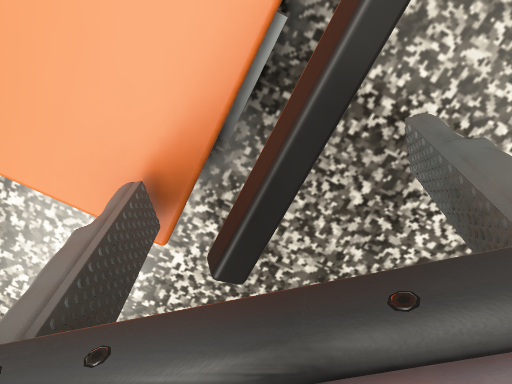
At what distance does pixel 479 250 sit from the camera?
120 mm

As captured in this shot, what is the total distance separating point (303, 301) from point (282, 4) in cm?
20.5

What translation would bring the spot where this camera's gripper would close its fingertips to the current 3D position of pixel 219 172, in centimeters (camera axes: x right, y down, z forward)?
(-3.1, -0.6, 9.5)

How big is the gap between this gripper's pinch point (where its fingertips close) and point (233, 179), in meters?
0.099

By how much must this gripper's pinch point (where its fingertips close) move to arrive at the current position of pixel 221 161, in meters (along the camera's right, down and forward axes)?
(-0.030, -0.012, 0.092)

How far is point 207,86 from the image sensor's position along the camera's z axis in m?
0.181

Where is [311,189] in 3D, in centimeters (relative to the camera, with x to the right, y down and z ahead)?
(3.6, -0.2, 28.2)

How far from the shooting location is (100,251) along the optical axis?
0.459 feet

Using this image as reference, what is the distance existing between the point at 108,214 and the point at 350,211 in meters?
0.172

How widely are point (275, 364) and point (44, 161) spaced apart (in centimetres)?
17.4

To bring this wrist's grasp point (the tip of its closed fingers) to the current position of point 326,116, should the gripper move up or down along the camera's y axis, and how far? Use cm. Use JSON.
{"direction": "up", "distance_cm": 1.9}

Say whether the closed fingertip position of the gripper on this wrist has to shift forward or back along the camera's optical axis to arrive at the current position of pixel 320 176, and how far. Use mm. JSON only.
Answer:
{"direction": "forward", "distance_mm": 92}

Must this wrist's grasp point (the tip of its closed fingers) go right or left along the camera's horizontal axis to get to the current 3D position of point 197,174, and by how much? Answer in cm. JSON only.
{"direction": "left", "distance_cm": 3.4}

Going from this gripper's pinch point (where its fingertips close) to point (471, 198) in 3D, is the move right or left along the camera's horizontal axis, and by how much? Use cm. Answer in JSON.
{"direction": "right", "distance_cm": 5.0}

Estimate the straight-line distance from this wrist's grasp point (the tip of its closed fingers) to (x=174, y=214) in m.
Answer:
0.054

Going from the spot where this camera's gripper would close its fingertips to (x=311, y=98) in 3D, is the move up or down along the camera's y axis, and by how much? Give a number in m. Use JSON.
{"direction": "up", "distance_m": 0.024}

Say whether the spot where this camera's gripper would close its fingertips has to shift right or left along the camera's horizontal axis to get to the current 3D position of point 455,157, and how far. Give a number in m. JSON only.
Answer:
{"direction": "right", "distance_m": 0.051}

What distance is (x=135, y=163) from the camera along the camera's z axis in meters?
0.197

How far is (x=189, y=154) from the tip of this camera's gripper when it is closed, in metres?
0.039

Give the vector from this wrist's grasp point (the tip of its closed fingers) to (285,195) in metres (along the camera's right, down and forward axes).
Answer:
(0.003, 0.008, -0.023)
